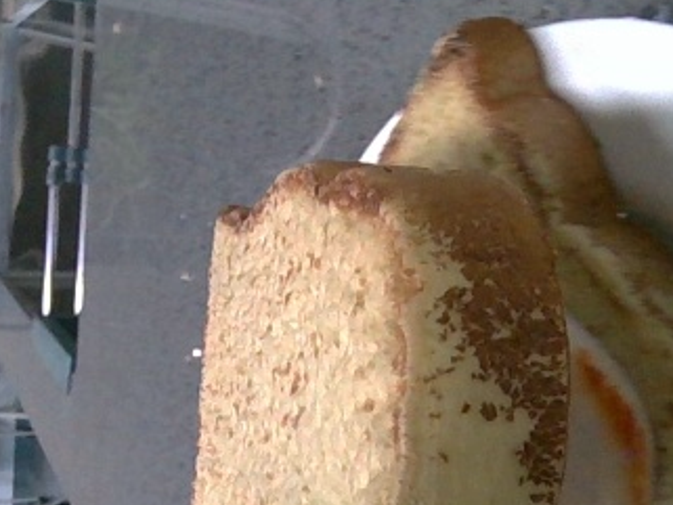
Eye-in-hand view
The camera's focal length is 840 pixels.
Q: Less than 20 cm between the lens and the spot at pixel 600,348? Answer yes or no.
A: Yes.
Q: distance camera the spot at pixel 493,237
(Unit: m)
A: 0.082
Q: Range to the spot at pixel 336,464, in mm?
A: 92
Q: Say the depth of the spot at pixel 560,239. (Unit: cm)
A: 13.8
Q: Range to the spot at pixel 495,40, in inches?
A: 6.0
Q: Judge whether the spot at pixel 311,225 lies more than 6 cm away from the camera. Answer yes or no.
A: Yes.
